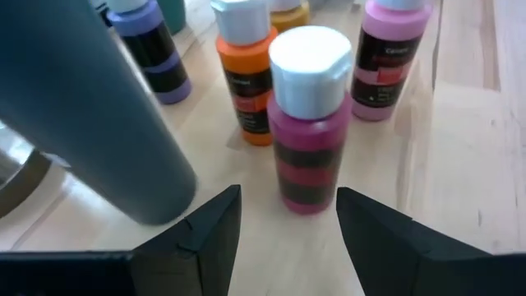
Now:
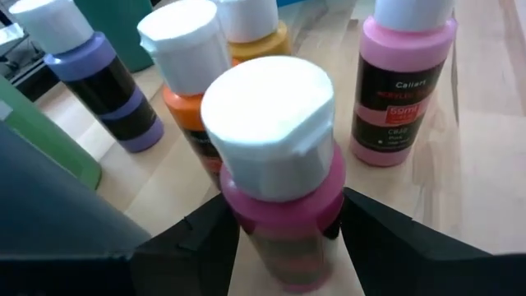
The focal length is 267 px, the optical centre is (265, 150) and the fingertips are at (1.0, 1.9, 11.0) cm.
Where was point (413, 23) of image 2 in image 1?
[400, 3]
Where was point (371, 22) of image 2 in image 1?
[371, 2]
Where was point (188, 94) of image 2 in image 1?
[238, 45]
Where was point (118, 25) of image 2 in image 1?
out of view
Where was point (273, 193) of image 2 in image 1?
[304, 112]
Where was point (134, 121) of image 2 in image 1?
[170, 76]
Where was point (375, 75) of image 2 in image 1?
[371, 43]
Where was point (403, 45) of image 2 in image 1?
[392, 20]
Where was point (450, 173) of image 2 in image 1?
[423, 128]
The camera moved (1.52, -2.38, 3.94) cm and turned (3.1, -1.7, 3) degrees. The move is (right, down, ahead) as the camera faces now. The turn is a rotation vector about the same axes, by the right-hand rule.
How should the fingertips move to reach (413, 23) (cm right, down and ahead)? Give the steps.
Match in image 1: (400, 3)
Lens distortion: small
With the camera's turn undone = (400, 3) rotated by (-3.1, 1.7, -3) degrees = (399, 12)
Disparity in x = 399 - 413 = -14 px
Pixels from centre = 399 - 265 = 134 px
Depth = (focal length * move right - pixels from centre * move ahead) / disparity = (267 * 1.52 - 134 * 3.94) / (-14) = (405.84 - 527.96) / (-14) = -122.12 / (-14) = 8.7 cm
Right of the camera = (x - centre x) * depth / focal length = (413 - 265) * 8.7 / 267 = 4.8 cm
Down from the camera = (y - centre y) * depth / focal length = (23 - 150) * 8.7 / 267 = -4.1 cm
Offset = (right, down, depth) - fingertips = (4.8, -4.1, 8.7) - (1.0, 1.9, 11.0) = (3.8, -6.0, -2.3) cm
Between the fingers? no
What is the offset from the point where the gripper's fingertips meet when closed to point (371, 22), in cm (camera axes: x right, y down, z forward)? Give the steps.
Match in image 1: (371, 2)
Lens distortion: small
With the camera's turn undone = (371, 2) rotated by (-3.1, 1.7, -3) degrees = (370, 13)
Disparity in y = 13 - 22 = -9 px, too small to triangulate
Depth by eye ~ 10.3 cm
Right of the camera = (x - centre x) * depth / focal length = (371 - 265) * 10.3 / 267 = 4.1 cm
Down from the camera = (y - centre y) * depth / focal length = (22 - 150) * 10.3 / 267 = -4.9 cm
Offset = (right, down, depth) - fingertips = (4.1, -4.9, 10.3) - (1.0, 1.9, 11.0) = (3.1, -6.8, -0.7) cm
Between the fingers? no
